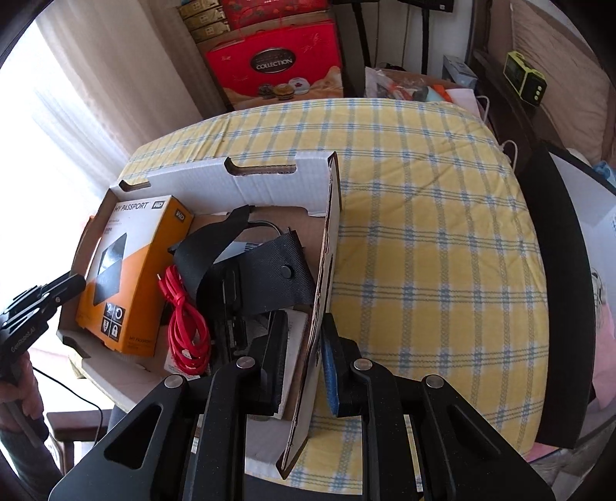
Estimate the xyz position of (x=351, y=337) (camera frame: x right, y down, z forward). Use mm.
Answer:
(33, 54, 151)

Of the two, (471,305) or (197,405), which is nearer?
(197,405)

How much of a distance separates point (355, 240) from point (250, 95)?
0.60 meters

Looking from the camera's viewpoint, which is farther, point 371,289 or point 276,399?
point 371,289

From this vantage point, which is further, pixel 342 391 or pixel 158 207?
pixel 158 207

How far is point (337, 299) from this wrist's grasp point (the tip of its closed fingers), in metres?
0.04

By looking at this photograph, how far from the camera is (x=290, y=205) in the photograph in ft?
0.58

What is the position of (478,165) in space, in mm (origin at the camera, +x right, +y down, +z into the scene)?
(186, -95, 186)

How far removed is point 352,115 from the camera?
0.24m

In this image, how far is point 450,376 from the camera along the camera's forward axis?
124mm

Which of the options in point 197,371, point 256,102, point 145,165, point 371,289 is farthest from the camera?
point 256,102

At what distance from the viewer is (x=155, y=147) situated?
0.32 meters

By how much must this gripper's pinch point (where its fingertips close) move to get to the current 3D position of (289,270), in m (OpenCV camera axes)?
(-0.008, -0.029, -0.006)

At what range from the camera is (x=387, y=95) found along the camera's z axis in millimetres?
484

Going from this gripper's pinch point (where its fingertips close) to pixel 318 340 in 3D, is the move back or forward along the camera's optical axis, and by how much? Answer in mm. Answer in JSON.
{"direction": "back", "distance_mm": 22}

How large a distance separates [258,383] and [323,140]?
0.24 metres

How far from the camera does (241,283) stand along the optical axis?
0.14m

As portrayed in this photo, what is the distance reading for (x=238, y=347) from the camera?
139mm

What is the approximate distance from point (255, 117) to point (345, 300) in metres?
0.27

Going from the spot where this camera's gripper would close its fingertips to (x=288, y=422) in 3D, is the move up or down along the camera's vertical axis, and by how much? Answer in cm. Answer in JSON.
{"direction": "down", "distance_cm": 7.0}

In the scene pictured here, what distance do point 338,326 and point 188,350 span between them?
99mm

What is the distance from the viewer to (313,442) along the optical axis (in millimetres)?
122

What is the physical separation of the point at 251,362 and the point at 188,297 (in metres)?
0.09

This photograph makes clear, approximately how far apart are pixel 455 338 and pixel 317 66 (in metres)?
0.62

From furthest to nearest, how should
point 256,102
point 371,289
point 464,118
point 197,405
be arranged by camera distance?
point 256,102, point 464,118, point 371,289, point 197,405

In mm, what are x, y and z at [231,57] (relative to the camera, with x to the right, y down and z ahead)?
(-177, -500, 422)

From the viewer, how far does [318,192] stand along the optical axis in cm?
16.2
